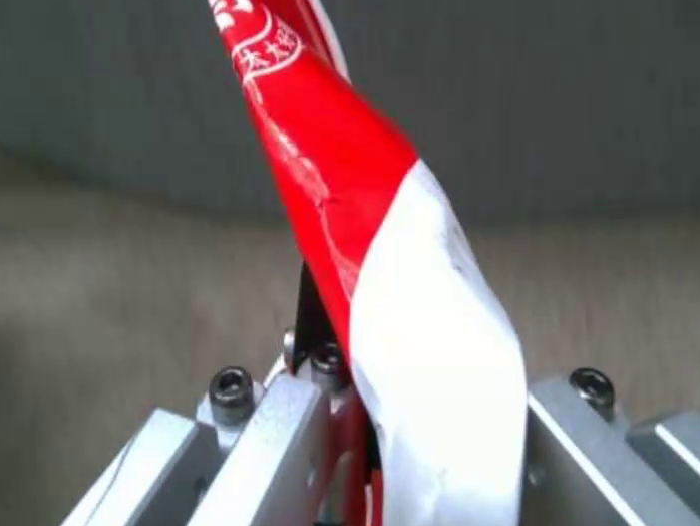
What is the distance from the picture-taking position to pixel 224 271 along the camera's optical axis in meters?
0.435

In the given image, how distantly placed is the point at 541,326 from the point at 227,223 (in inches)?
11.28

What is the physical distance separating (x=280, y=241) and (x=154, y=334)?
0.126 metres

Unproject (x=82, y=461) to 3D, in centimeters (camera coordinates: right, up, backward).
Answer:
(-19.5, -10.8, -34.9)

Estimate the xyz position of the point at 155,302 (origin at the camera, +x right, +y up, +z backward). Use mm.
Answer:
(-170, -26, -421)

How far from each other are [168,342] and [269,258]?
4.02 inches

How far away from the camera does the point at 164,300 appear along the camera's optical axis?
421 millimetres

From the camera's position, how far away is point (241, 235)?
0.455 meters

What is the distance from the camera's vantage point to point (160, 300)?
1.383ft

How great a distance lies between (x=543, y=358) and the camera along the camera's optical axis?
1.223ft

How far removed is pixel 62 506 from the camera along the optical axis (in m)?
0.337

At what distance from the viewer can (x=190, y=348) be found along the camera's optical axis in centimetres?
39.4

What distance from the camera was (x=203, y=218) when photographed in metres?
0.466

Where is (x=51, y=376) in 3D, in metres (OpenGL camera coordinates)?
(-0.244, -0.070, -0.389)

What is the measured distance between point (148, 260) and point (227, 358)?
0.401ft

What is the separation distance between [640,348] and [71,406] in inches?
17.30

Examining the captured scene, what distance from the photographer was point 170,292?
1.398 feet
